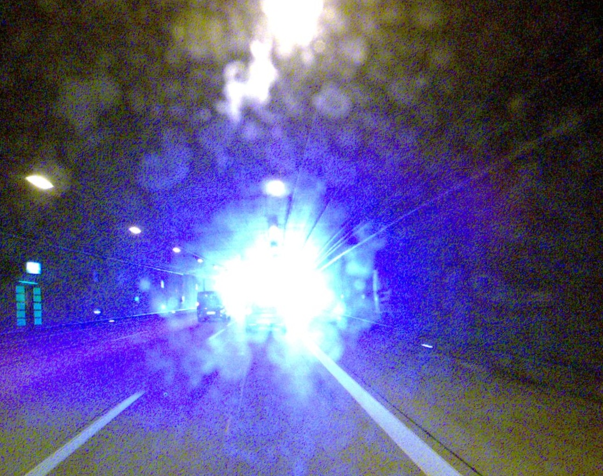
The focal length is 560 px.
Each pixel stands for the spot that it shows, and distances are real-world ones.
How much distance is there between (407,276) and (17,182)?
1341cm

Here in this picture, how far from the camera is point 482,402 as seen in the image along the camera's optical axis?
8010 mm

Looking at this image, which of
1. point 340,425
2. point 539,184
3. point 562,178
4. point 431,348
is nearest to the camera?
point 340,425

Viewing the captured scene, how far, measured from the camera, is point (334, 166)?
16305mm

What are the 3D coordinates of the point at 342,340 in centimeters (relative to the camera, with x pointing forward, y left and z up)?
(1973, -134, -361)

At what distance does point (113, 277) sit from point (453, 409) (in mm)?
34238

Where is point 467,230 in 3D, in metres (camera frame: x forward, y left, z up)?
(14.67, -4.11, 0.12)

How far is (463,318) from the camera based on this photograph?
15033mm

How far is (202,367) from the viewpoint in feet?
39.1

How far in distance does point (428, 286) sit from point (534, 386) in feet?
30.0

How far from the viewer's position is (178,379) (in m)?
10.3

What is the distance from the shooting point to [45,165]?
13.8 meters

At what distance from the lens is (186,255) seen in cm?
4326

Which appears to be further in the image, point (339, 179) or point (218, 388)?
point (339, 179)

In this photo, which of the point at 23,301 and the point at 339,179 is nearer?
the point at 339,179

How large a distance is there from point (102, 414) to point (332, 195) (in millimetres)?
14884

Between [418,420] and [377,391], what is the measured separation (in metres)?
2.13

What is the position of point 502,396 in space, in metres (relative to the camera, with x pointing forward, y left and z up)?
(8.80, -3.06, -2.44)

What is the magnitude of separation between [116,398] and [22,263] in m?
18.8

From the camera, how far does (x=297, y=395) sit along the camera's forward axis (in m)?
8.57

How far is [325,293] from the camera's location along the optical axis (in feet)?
189

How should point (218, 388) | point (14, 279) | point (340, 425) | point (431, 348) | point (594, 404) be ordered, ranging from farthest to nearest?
point (14, 279)
point (431, 348)
point (218, 388)
point (594, 404)
point (340, 425)

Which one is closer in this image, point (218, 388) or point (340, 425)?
point (340, 425)
